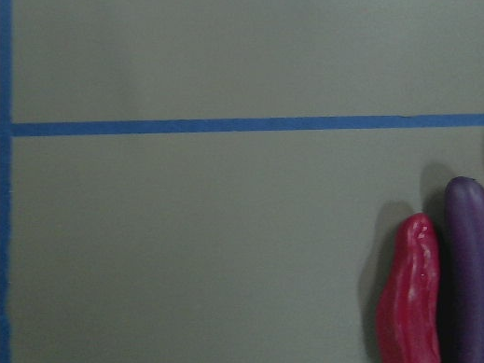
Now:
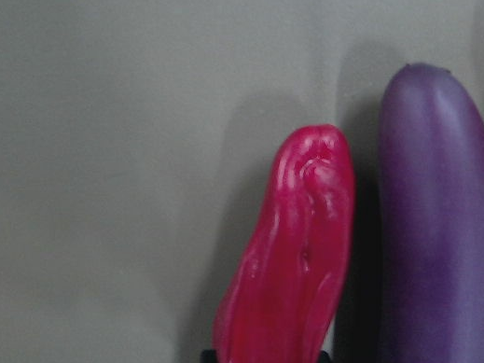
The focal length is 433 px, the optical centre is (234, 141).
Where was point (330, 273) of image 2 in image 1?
[433, 277]
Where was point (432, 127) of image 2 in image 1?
[471, 207]
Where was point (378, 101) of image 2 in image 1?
[440, 190]
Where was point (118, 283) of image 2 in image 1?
[326, 293]
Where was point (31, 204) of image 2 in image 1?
[283, 259]
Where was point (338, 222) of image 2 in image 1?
[434, 253]
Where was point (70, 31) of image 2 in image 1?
[295, 175]
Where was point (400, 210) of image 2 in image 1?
[461, 245]
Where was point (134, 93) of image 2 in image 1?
[326, 201]
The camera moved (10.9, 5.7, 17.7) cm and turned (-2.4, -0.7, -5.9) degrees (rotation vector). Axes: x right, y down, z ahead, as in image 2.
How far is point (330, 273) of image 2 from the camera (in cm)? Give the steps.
Match in image 1: (433, 277)
Lens distortion: small
Corrected for the turn = (433, 277) rotated by (2.4, 0.7, 5.9) degrees = (423, 278)
Shift in x = 423 - 330 = 93 px
Pixels from centre = 423 - 234 = 189 px
Depth = (focal length * move right - pixels from centre * move ahead) / shift = (433 * 10.9 - 189 * 17.7) / 93 = (4719.7 - 3345.3) / 93 = 1374.4 / 93 = 14.8 cm
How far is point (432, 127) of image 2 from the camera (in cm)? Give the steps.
Match in image 1: (471, 207)
Lens distortion: small
Corrected for the turn = (471, 207) rotated by (2.4, 0.7, 5.9) degrees = (469, 213)
Shift in y = 213 - 127 = 86 px
Pixels from centre = 213 - 141 = 72 px
Depth = (focal length * move down - pixels from centre * move ahead) / shift = (433 * 5.7 - 72 * 17.7) / 86 = (2468.1 - 1274.4) / 86 = 1193.7 / 86 = 13.9 cm
